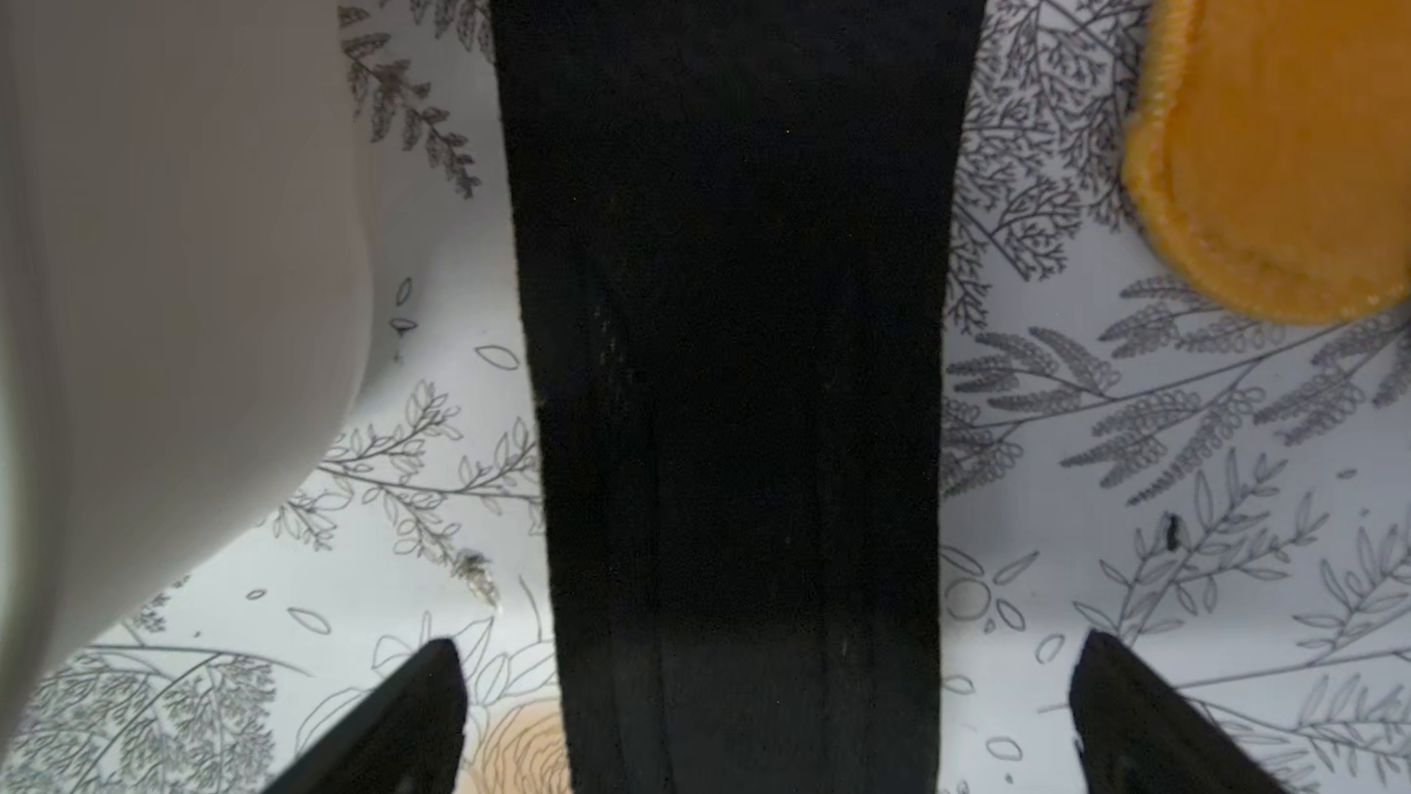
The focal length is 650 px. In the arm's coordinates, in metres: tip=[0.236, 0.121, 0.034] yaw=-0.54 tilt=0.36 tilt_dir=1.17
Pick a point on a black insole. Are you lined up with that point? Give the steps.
Black insole: at (750, 218)
Where the gripper would land: (768, 612)
Error right in the picture ~ -0.003 m
Error up in the picture ~ 0.061 m
Picture right, in the arm's axes = (cos(yaw), sin(yaw)) = (cos(-0.54), sin(-0.54)) = (0.858, -0.514)
Picture up, in the arm's axes = (-sin(yaw), cos(yaw)) = (0.514, 0.858)
Move = error right * picture right + error up * picture up = -0.003 * (0.858, -0.514) + 0.061 * (0.514, 0.858) = (0.029, 0.054) m
Target = tip + move = (0.236, 0.121) + (0.029, 0.054) = (0.265, 0.175) m
Length of the move = sqrt(0.029**2 + 0.054**2) = 0.061 m
Lined up (within 0.02 m)? 0.061 >= 0.02, so no
